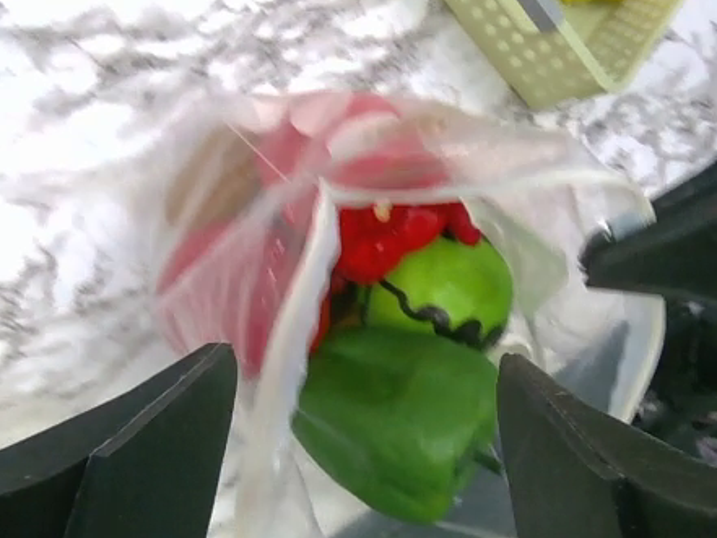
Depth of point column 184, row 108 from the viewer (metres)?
~0.376 m
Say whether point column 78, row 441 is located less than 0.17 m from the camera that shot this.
Yep
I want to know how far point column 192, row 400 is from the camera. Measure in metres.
~0.118 m
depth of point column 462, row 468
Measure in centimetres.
~25.7 cm
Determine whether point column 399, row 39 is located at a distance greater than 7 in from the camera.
Yep
